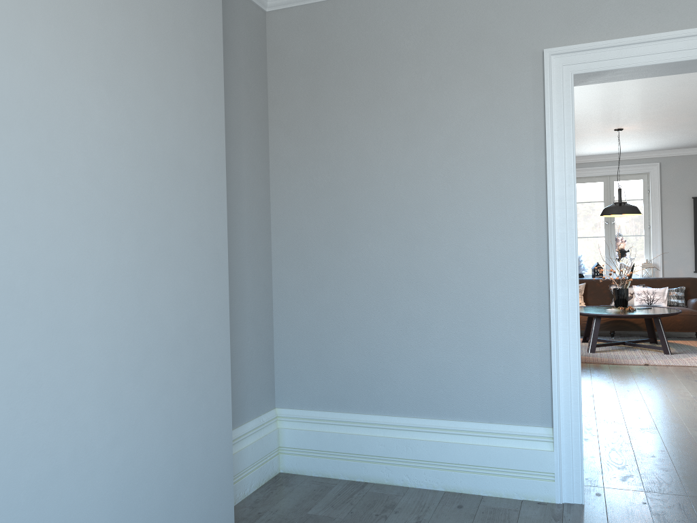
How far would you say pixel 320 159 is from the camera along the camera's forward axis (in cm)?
339

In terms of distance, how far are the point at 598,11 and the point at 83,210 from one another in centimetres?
248

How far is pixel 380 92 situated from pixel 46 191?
2008 millimetres

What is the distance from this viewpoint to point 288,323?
3.47 meters

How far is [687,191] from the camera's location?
29.9 feet

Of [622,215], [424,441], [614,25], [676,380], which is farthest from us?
[622,215]

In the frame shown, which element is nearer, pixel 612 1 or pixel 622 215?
pixel 612 1

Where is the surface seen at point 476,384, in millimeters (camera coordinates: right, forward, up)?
(657, 3090, -649)

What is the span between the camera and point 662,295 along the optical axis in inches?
331

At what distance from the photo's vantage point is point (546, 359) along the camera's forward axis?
9.74ft

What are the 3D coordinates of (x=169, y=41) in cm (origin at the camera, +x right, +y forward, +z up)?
(-66, 221, 79)

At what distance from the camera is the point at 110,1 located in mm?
1933

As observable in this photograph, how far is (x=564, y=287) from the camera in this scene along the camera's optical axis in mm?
2919

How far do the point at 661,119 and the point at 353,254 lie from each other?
5.40 meters

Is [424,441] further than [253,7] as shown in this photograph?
No

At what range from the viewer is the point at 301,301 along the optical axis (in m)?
3.44

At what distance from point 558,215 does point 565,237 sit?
110 millimetres

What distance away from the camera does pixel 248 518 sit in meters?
2.83

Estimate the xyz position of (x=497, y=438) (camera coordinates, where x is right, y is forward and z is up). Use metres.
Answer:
(0.75, 3.04, -0.91)

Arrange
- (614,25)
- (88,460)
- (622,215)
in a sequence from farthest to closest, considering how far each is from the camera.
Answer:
1. (622,215)
2. (614,25)
3. (88,460)

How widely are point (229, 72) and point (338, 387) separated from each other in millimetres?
1787

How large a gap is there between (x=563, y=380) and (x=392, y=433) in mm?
930

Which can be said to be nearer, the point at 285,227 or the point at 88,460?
the point at 88,460
